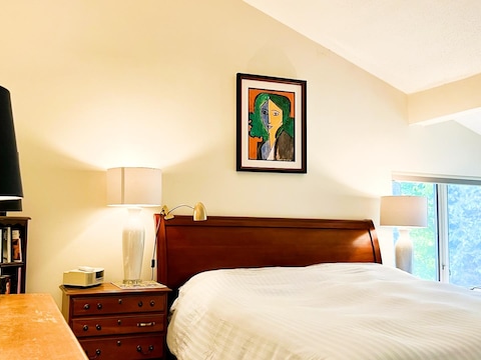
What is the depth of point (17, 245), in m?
3.031
